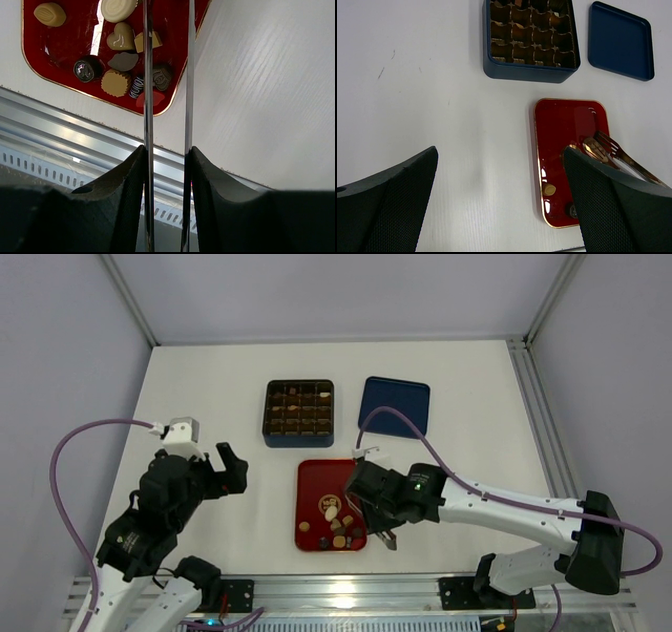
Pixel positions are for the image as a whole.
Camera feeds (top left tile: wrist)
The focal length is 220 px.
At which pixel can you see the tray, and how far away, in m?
[61, 47], 0.236 m

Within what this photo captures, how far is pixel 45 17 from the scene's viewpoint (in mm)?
209

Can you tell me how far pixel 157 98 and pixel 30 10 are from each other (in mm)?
149

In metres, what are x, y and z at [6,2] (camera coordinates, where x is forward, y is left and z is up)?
(0.225, 0.167, 0.128)

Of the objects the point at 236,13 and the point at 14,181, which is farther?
the point at 14,181

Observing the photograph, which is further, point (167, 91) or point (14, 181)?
point (14, 181)

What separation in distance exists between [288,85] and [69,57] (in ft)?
0.786

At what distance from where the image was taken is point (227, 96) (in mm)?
238

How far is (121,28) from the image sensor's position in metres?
0.211

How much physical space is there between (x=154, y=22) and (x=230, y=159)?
0.184m

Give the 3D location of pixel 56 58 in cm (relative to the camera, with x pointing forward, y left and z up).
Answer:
(24.2, 12.5, 7.5)

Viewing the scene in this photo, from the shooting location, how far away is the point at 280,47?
208 millimetres

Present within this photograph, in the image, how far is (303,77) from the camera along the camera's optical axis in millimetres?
217

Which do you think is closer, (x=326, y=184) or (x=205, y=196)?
(x=205, y=196)

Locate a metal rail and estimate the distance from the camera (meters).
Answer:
[78,136], 0.292 meters

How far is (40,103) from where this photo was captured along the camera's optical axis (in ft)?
0.906

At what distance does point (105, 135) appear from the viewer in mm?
285

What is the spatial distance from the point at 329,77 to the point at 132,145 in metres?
0.236

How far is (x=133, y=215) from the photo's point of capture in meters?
0.089
